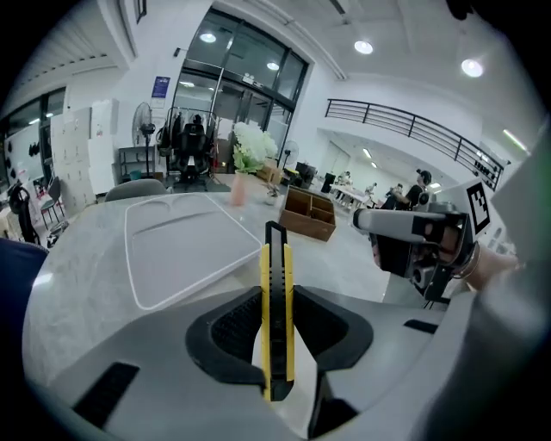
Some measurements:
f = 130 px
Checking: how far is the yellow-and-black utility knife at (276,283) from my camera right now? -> I'd say 9.7 centimeters.
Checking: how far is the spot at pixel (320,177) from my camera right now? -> I'd say 503.3 centimeters.
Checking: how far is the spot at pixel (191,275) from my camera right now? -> I'd say 15.1 centimeters.
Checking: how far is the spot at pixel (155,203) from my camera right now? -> I'd say 23.5 centimeters.
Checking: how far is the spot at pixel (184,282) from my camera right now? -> I'd say 13.9 centimeters.
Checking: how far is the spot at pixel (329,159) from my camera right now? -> I'd say 494.7 centimeters.
